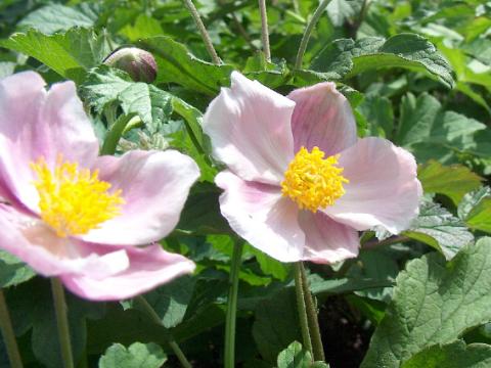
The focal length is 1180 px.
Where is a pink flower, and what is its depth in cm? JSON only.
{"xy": [306, 173], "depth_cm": 33.9}
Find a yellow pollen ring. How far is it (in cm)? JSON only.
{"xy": [74, 197], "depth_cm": 29.7}
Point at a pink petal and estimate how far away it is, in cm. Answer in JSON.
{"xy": [133, 276], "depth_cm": 28.2}
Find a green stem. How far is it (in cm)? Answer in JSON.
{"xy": [312, 319], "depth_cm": 35.9}
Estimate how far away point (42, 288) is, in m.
0.33
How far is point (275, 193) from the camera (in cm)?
34.5
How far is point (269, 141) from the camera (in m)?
0.34
